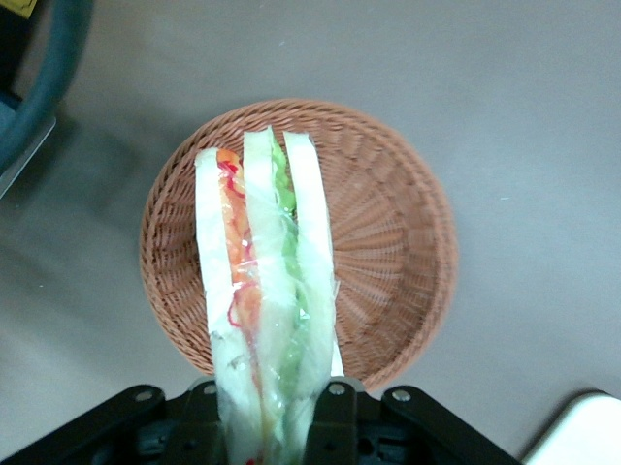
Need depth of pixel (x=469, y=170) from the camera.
Estimated at 0.372 metres.

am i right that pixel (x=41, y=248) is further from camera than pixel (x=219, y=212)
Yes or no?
yes

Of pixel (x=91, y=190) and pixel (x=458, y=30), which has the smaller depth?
I'd say pixel (x=458, y=30).

